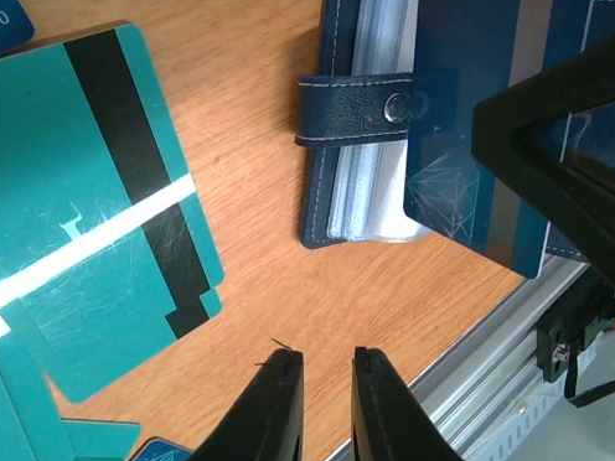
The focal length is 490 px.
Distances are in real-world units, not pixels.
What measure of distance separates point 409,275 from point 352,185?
0.075 meters

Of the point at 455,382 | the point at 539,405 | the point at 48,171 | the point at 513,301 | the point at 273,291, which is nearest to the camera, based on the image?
the point at 48,171

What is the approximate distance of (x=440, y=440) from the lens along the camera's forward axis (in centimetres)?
6.1

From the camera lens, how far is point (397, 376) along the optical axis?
8.0 cm

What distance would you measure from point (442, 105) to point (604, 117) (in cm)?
8.3

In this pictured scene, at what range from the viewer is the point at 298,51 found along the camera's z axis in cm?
15.0

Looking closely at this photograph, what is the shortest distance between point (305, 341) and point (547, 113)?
137 mm

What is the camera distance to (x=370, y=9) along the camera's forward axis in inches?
5.96

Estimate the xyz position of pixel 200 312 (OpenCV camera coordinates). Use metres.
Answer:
(-0.036, 0.028, 0.167)

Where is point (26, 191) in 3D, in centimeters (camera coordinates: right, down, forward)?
(-6.9, -1.0, 12.1)

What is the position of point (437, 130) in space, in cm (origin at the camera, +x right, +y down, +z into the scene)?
(3.9, -3.0, 14.2)

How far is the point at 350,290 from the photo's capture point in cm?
20.9

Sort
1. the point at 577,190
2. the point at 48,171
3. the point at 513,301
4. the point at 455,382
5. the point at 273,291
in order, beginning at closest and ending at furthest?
1. the point at 577,190
2. the point at 48,171
3. the point at 273,291
4. the point at 455,382
5. the point at 513,301

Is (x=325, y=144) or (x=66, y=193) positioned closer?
(x=66, y=193)

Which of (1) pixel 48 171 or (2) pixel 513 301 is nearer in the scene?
(1) pixel 48 171

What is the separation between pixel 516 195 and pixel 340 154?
6.4 cm

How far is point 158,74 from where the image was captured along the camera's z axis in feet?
0.425

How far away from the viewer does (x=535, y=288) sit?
0.329 m

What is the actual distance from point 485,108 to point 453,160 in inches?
0.92

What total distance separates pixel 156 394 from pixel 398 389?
0.121 meters

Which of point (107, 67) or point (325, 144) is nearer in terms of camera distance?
point (107, 67)

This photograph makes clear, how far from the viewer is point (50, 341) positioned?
141 millimetres

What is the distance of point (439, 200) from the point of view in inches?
5.80
